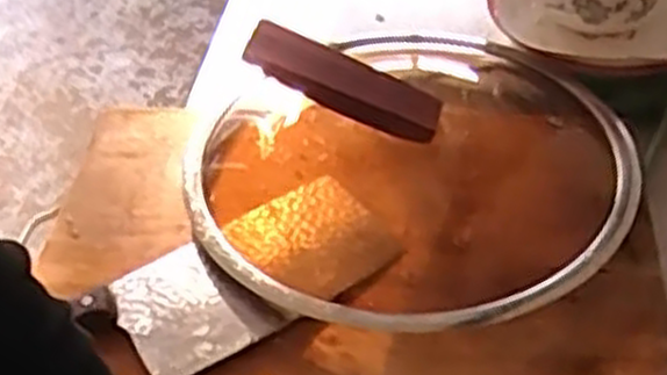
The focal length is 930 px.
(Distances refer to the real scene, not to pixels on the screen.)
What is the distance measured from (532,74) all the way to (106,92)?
4.569 feet

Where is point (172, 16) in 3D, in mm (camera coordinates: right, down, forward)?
(-386, -409, 2215)

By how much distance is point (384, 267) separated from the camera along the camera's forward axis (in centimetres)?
65.1

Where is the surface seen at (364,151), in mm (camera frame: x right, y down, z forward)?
(24, -28, 734)

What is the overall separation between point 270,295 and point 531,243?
0.189m

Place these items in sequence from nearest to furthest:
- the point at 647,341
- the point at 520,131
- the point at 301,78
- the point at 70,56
the point at 647,341, the point at 301,78, the point at 520,131, the point at 70,56

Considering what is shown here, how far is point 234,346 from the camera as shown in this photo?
61.0 centimetres

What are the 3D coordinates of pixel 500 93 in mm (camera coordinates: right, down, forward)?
(142, -80, 795)

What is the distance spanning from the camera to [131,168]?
748 mm

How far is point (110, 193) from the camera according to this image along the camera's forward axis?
721mm

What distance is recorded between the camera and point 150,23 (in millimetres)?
2178

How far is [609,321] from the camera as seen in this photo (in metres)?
0.612

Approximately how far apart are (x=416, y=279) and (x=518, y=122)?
18.1cm

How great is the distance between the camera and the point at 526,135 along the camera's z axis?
0.736m

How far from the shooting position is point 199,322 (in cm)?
62.2

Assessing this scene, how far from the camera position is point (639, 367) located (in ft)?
1.931

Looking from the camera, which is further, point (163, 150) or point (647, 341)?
point (163, 150)

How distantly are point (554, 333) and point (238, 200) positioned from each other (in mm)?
256

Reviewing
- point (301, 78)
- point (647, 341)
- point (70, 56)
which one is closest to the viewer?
point (647, 341)

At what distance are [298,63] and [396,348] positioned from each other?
0.216m

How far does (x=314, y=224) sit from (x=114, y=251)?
0.489 feet

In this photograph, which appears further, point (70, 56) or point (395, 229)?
point (70, 56)
